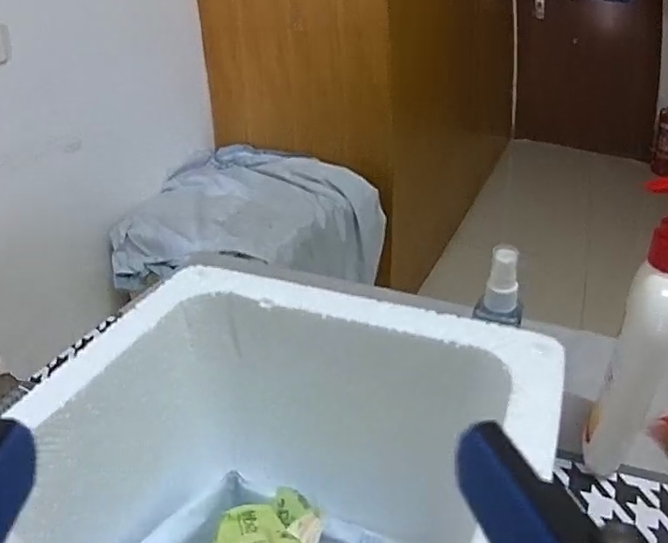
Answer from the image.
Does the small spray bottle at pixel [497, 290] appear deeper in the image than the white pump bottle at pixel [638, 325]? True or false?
True.
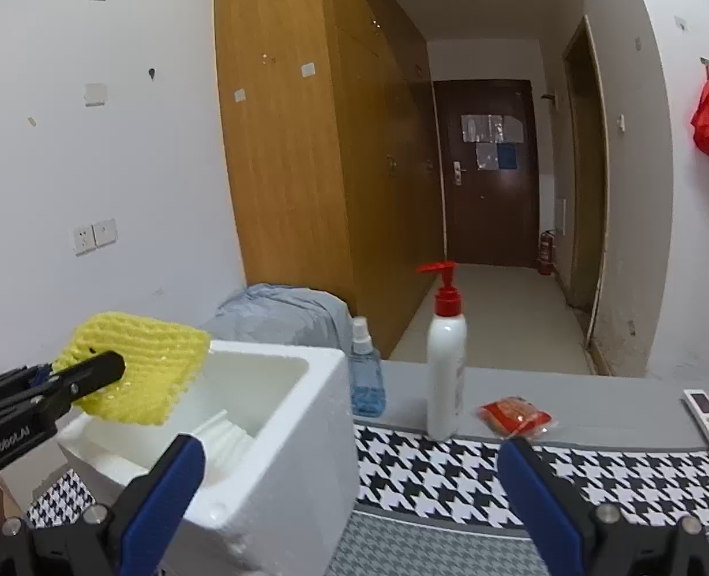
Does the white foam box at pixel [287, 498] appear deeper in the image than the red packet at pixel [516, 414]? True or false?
False.
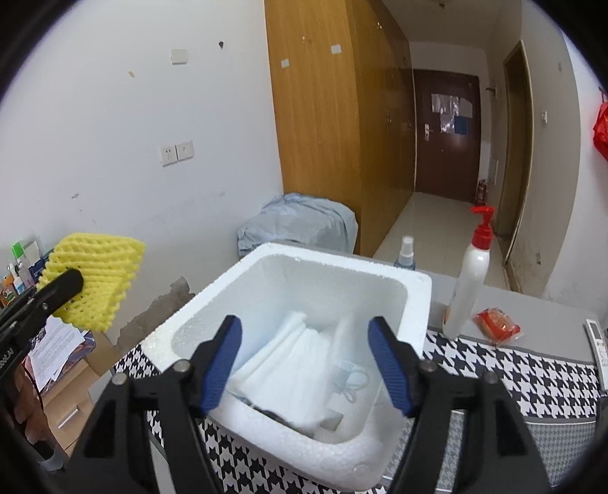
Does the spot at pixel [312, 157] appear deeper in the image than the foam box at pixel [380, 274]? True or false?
True.
